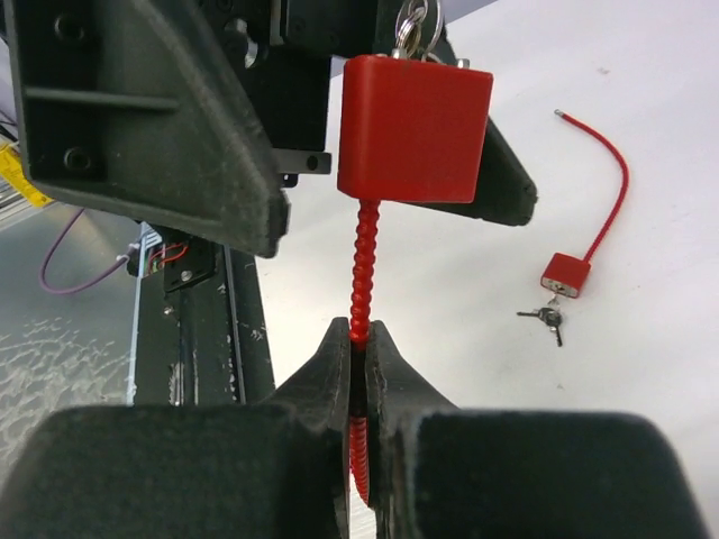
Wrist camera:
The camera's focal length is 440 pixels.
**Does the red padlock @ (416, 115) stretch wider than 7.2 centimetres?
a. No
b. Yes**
a

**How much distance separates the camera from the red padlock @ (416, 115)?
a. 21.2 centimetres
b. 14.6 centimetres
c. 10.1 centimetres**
c

